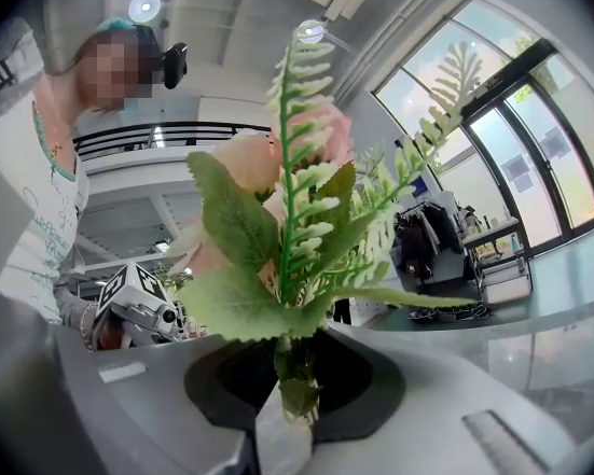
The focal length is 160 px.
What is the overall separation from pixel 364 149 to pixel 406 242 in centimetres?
236.6

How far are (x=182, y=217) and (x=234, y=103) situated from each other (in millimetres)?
2593

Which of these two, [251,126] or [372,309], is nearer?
[251,126]

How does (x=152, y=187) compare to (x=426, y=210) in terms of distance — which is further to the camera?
(x=426, y=210)

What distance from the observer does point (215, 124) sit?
2.258m

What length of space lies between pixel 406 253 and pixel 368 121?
298.6 centimetres

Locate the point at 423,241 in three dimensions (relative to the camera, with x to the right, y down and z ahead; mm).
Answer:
(1730, 52, 1908)

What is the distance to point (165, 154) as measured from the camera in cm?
149.0

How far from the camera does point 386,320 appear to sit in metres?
2.221

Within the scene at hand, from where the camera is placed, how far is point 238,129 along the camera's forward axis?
239.8cm

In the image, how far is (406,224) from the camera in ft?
7.122

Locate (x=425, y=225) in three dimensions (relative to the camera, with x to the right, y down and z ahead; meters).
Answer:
(1.933, -0.189, 2.082)

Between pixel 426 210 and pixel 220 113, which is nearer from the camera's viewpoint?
pixel 426 210

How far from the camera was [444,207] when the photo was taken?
1.963m

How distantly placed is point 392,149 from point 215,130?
322.9 centimetres

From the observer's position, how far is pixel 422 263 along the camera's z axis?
195.5 centimetres

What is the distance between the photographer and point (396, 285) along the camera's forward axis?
2463mm
